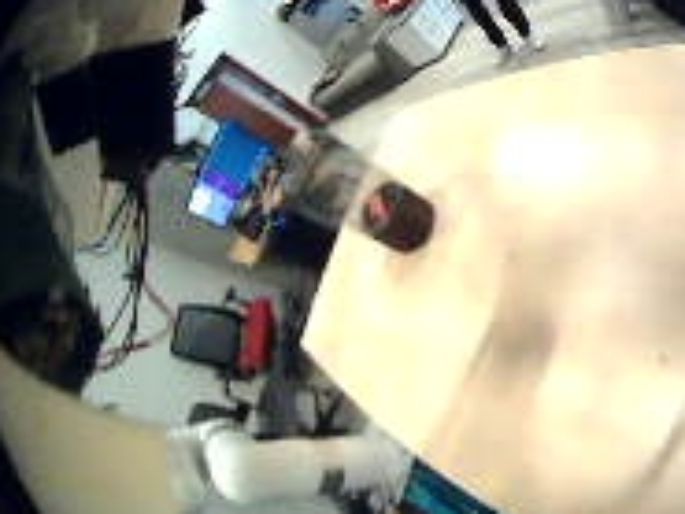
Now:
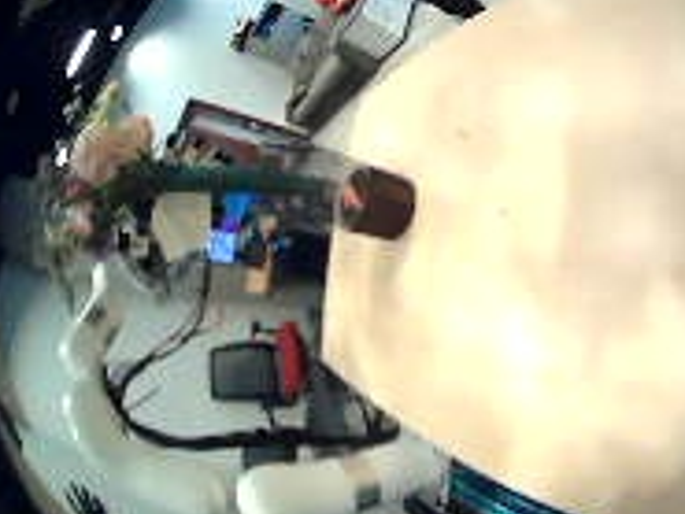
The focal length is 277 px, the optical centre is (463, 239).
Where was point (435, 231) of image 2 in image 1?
[442, 255]
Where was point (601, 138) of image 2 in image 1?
[607, 215]
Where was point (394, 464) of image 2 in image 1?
[360, 456]
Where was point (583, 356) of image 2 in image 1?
[552, 392]
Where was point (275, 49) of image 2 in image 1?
[317, 29]
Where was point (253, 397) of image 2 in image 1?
[212, 363]
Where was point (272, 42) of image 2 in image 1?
[315, 21]
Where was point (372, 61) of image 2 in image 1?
[406, 67]
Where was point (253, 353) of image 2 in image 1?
[220, 319]
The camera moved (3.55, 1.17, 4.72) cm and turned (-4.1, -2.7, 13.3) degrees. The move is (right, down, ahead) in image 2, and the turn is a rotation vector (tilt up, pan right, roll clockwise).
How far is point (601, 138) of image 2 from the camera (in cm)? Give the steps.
In image 1: (607, 215)
Lens distortion: too large to triangulate
Depth by eye: about 26.4 cm
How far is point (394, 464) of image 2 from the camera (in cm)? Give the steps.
In image 1: (360, 456)
Lens distortion: too large to triangulate
Depth by eye: about 36.5 cm
